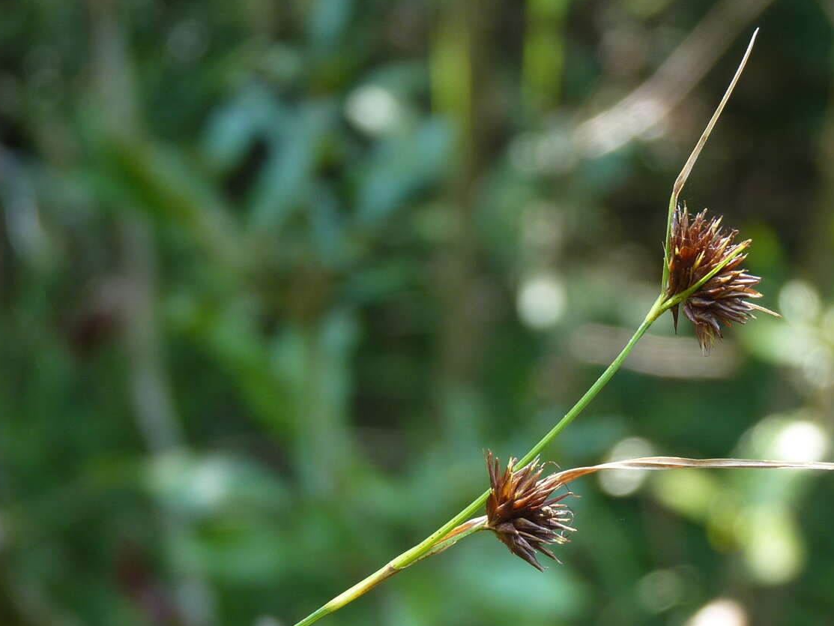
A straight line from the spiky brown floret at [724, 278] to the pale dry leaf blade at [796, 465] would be 3 cm long.
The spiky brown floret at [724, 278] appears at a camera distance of 23 cm.
